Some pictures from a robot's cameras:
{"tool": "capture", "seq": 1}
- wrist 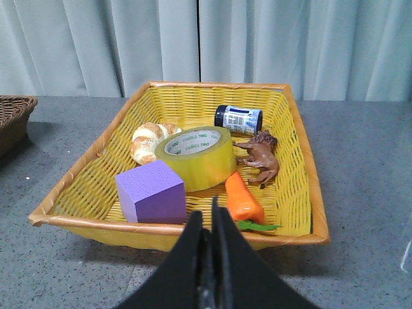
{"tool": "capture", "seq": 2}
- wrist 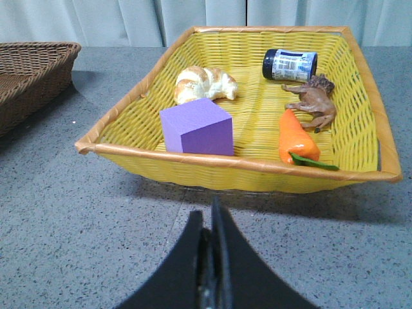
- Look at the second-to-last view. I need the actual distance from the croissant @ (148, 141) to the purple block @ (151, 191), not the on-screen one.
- It's about 153 millimetres.
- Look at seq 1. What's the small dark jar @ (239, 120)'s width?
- Probably around 43 millimetres.
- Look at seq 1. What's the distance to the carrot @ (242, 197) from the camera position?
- 358 millimetres or so.
